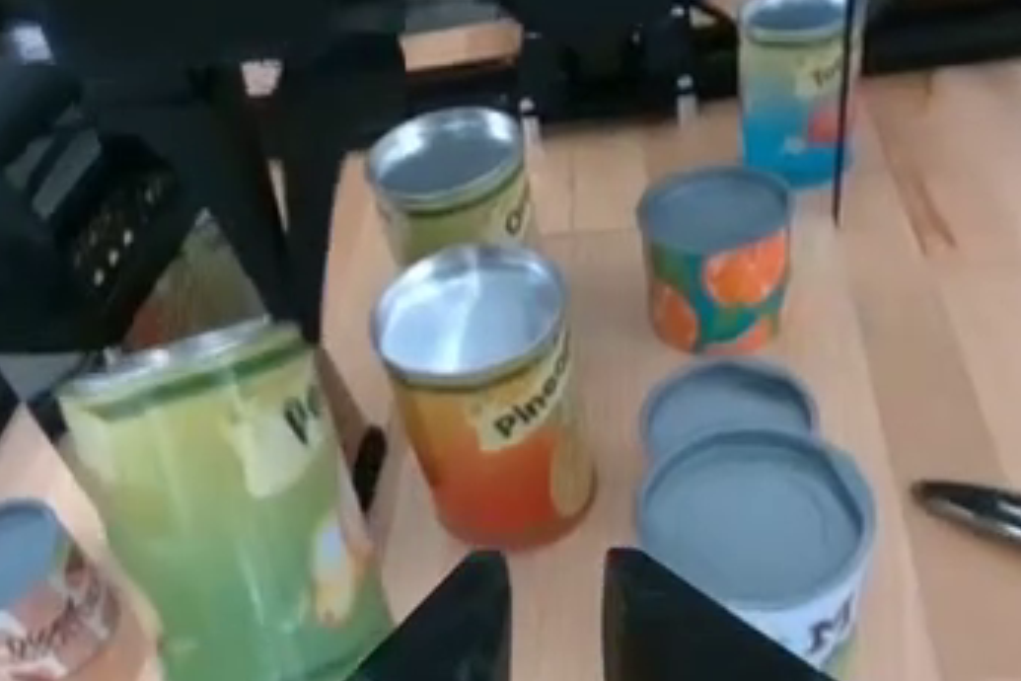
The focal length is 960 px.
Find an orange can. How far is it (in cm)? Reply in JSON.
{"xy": [469, 315], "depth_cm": 32.4}
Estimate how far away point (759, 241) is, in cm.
38.3
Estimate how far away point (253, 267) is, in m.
0.243
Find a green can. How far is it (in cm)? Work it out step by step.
Position in the image: (205, 451)
Edges: (122, 567), (354, 496)
Span in the image = √((354 - 122)² + (567 - 496)²) = 243 px
Real span ≈ 6.2 cm
Depth = focal length × real span / span in the image = 960 × 6.2 / 243 = 24.5 cm
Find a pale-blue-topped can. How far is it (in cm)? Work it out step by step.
Position in the image: (797, 22)
Edges: (741, 81), (847, 81)
Span in the image = 847 - 741 = 106 px
Real span ≈ 5.6 cm
Depth = focal length × real span / span in the image = 960 × 5.6 / 106 = 50.7 cm
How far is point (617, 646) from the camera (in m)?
0.096
